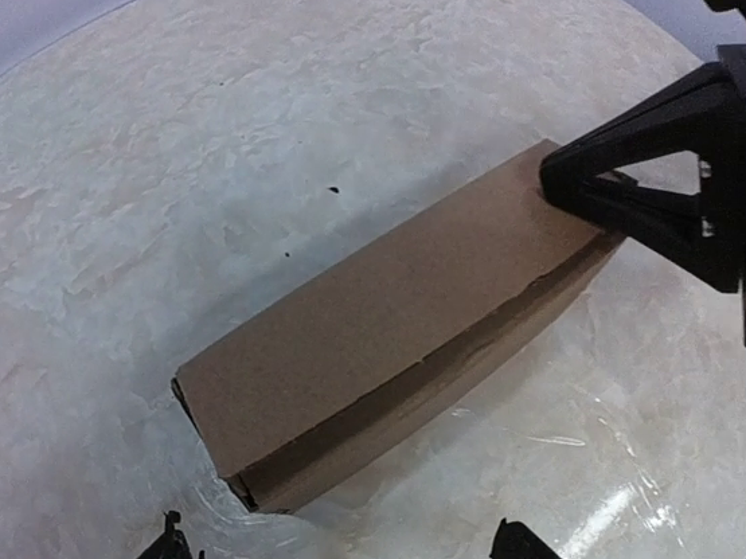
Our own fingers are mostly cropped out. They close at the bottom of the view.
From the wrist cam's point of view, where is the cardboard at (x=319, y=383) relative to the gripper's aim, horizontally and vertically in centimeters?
Left 0.6 cm / up 0.9 cm

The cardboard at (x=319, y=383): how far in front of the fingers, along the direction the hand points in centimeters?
5.2 cm

